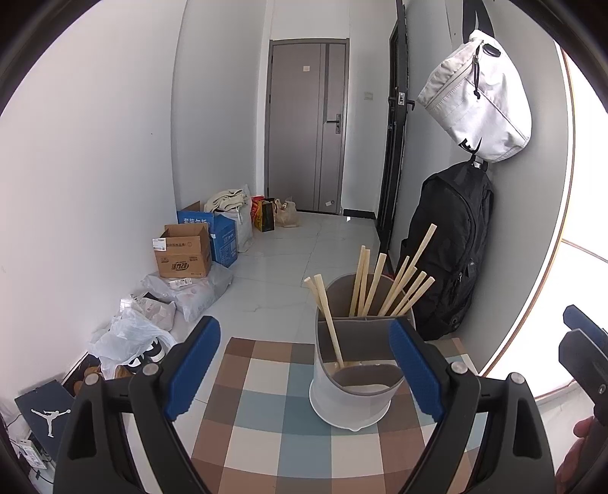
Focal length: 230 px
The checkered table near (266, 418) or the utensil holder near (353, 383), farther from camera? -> The checkered table
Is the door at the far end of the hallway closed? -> Yes, the door at the far end is closed.
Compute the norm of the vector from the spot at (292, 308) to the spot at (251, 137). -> ~1.84 m
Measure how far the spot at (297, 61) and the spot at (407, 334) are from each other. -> ~2.74 m
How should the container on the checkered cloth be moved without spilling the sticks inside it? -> Keep it upright and lift it gently with a steady grip on its sides.
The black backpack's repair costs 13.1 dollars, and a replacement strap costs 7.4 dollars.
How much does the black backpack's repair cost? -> The black backpack's repair costs 13.1 dollars.
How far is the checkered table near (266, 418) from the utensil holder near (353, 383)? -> ~0.14 m
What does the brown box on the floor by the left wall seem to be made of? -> Cardboard
